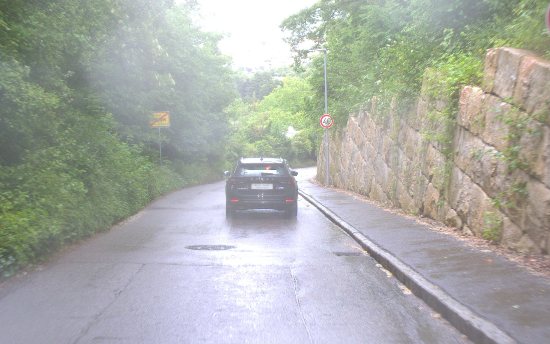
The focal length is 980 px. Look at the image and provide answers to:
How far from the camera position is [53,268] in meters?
13.5

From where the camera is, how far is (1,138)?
557 inches

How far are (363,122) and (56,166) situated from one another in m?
20.4

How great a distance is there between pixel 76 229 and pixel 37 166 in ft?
6.11

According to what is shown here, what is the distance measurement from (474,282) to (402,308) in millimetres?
782

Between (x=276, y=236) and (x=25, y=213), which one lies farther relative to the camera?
(x=276, y=236)

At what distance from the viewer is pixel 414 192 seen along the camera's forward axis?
2269 cm

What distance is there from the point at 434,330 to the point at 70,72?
39.7 feet

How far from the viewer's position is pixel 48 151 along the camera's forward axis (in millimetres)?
15832

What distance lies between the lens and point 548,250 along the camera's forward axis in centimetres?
1154

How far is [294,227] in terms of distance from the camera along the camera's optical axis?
21.1 meters

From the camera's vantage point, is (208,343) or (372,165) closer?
(208,343)

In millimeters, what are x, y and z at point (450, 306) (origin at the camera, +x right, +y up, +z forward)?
(1679, -1297, 9308)

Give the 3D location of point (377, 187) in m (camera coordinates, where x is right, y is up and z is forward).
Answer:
(3.06, -0.56, 28.84)

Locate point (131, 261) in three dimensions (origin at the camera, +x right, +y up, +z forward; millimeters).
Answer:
(-1997, -1308, 13865)

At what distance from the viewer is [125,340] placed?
818cm

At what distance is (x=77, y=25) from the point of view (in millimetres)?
18762

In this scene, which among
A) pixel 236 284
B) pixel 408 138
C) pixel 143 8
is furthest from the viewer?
pixel 408 138

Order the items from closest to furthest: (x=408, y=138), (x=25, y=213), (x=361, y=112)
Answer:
(x=25, y=213) → (x=408, y=138) → (x=361, y=112)

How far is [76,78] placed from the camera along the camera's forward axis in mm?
18347

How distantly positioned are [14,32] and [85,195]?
305 cm

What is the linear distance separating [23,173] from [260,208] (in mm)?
9068

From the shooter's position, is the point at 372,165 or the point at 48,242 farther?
the point at 372,165
